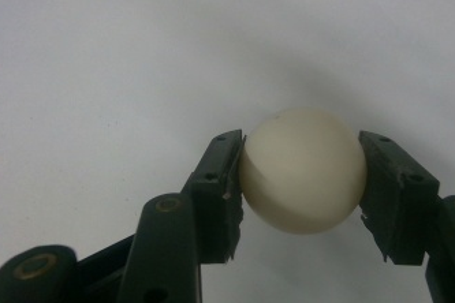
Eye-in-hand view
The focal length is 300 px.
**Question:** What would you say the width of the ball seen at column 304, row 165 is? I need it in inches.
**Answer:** 1.5 inches

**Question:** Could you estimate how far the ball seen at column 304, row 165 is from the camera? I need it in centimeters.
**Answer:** 8.2 centimeters

